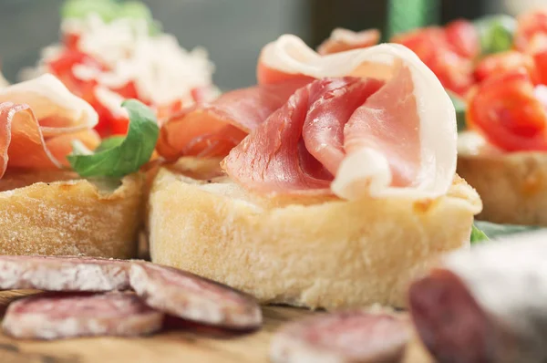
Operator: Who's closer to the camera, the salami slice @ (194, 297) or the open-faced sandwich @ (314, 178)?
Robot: salami slice
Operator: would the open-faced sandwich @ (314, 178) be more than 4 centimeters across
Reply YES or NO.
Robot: YES
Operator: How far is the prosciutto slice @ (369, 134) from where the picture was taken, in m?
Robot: 0.216
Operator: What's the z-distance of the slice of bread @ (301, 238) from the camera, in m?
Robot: 0.211
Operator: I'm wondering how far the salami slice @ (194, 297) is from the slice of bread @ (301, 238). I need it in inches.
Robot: 1.2
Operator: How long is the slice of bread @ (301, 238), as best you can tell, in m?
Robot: 0.067
